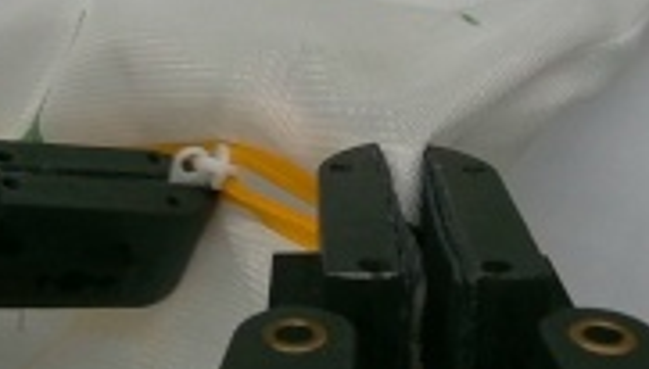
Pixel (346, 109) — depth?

130 millimeters

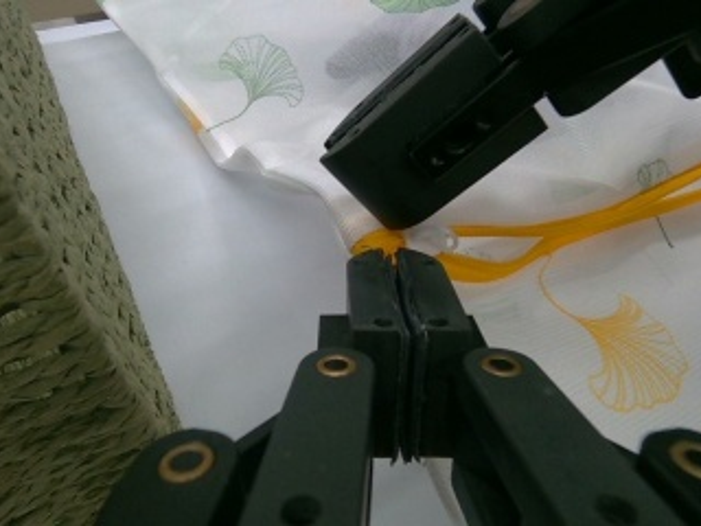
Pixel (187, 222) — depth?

217 millimeters

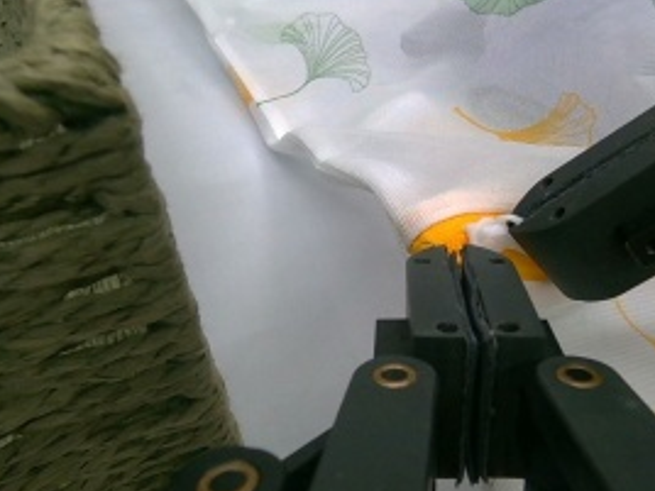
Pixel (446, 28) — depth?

251 millimeters

